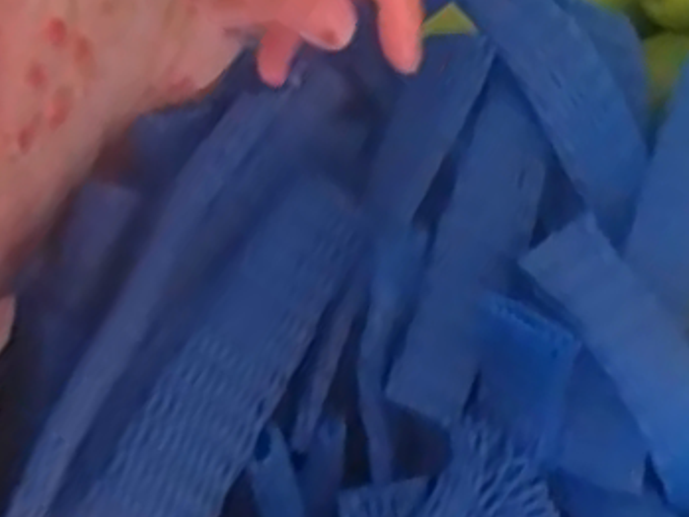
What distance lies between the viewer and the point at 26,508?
416 millimetres

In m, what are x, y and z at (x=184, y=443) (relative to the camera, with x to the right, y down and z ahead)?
(-0.065, 0.075, 0.460)

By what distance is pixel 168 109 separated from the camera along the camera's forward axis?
0.53 metres

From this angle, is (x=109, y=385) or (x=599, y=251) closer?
(x=109, y=385)

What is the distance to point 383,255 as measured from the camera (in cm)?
55.1

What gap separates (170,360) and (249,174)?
10.6 centimetres

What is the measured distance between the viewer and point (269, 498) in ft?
1.61

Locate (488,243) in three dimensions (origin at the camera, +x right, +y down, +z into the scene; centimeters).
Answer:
(7.5, -0.8, 58.1)

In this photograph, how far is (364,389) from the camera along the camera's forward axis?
21.46 inches

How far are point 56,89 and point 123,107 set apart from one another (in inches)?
1.75

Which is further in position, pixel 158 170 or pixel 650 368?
pixel 650 368

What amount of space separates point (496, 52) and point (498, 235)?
0.10 metres

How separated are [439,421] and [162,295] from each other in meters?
0.16

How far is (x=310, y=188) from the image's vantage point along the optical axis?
21.83 inches

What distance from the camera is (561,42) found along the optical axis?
58.4 cm

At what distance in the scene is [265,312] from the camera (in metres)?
0.51

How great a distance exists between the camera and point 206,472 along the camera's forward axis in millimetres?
460

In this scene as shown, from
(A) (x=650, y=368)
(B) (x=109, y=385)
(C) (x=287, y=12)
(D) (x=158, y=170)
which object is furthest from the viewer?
(A) (x=650, y=368)

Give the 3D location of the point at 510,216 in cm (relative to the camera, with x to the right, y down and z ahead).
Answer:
(8.9, -2.3, 59.3)

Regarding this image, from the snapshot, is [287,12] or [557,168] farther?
[557,168]

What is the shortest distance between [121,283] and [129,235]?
24 millimetres

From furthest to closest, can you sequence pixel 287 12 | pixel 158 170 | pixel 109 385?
pixel 158 170, pixel 109 385, pixel 287 12

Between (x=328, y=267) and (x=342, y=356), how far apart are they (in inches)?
1.71
